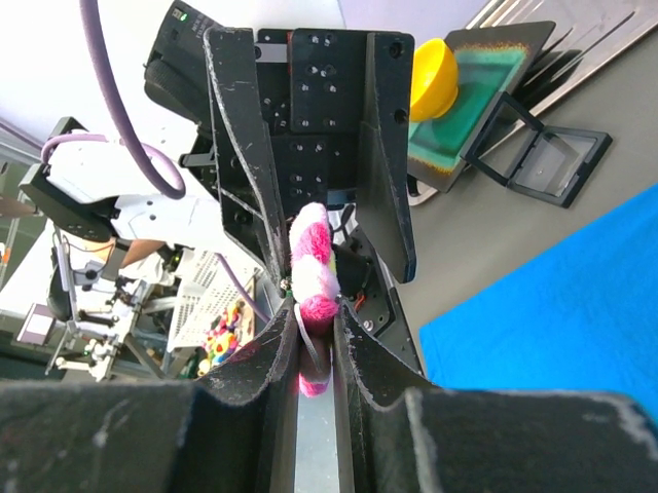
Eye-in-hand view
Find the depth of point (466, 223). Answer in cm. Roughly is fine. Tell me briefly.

From where the picture was taken, point (466, 223) is about 45 cm away.

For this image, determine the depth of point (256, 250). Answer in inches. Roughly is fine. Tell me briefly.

The camera sees point (256, 250) at a depth of 8 in.

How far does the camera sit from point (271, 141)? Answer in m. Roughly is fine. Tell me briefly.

From where the picture was taken, point (271, 141) is about 0.21 m away.

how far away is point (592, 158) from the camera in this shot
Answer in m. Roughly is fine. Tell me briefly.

Point (592, 158) lies at roughly 0.34 m from the camera.

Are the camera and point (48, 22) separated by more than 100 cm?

no

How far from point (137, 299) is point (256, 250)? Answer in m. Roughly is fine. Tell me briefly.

A string stretched from point (256, 250) to point (137, 299) would measure 2.89 m.

